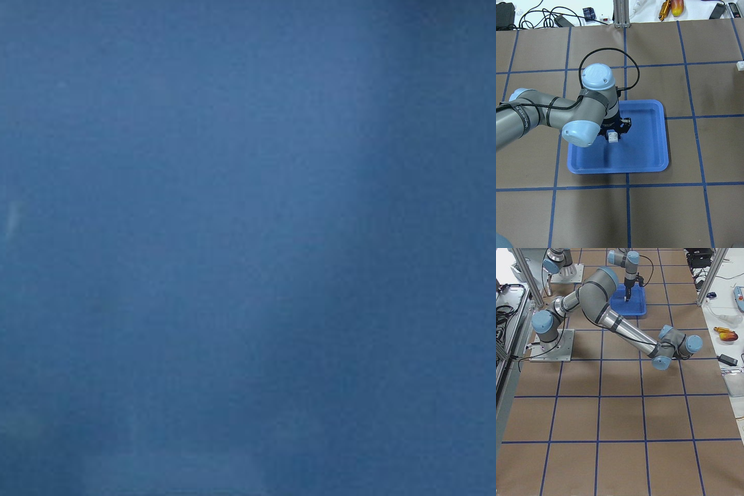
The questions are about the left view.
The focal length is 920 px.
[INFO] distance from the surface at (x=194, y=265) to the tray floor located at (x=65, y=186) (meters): 0.024
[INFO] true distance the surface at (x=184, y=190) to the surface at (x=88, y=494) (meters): 0.054
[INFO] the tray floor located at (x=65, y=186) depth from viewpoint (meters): 0.141
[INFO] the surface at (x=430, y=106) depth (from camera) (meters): 0.148
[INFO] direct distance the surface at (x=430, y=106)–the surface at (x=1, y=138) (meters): 0.066
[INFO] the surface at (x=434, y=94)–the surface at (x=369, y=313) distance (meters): 0.036
